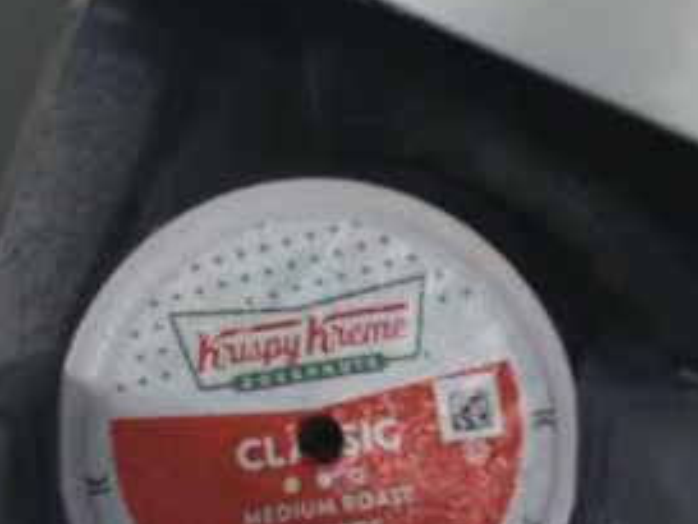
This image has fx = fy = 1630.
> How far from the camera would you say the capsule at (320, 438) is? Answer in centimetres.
It's 11.9 cm away.
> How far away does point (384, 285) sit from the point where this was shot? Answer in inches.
I'd estimate 4.7 in.
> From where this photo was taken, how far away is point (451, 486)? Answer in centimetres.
Approximately 11.9 cm.
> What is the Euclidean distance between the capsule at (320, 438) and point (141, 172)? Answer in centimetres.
Roughly 6.6 cm in a straight line.
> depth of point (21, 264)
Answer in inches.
Somewhere near 7.1 in.
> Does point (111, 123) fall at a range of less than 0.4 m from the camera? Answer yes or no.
yes
